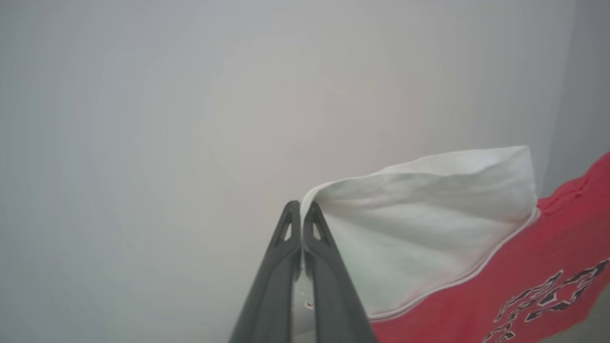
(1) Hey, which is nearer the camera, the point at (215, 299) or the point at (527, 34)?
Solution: the point at (527, 34)
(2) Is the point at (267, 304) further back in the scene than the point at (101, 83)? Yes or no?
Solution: no
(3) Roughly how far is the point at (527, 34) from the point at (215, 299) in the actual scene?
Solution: 90.2 cm
